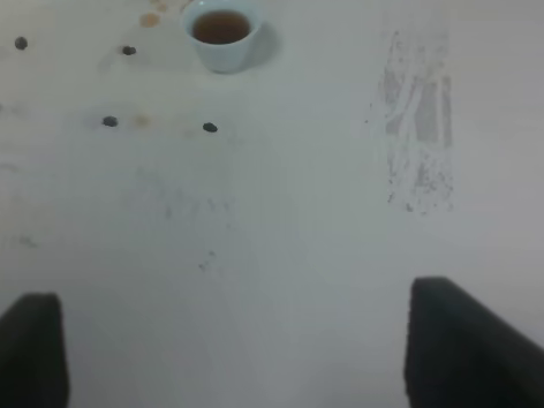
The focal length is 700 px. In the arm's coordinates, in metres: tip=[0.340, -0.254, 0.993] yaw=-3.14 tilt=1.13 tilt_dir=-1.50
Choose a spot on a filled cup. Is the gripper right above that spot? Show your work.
Filled cup: at (223, 30)
Spot straight below the gripper: below the image
Error right in the image ≈ -0.008 m
Error up in the image ≈ 0.348 m
Image right, in the arm's axes = (cos(yaw), sin(yaw)) = (cos(-3.14), sin(-3.14)) = (-1.000, -0.002)
Image up, in the arm's axes = (-sin(yaw), cos(yaw)) = (0.002, -1.000)
Move = error right * image right + error up * image up = -0.008 * (-1.000, -0.002) + 0.348 * (0.002, -1.000) = (0.009, -0.348) m
New position = tip + move = (0.340, -0.254) + (0.009, -0.348) = (0.349, -0.602) m
Distance to move = sqrt(0.009^2 + (-0.348)^2) = 0.348 m
Lined up (within 0.02 m)? 0.348 >= 0.02, so no
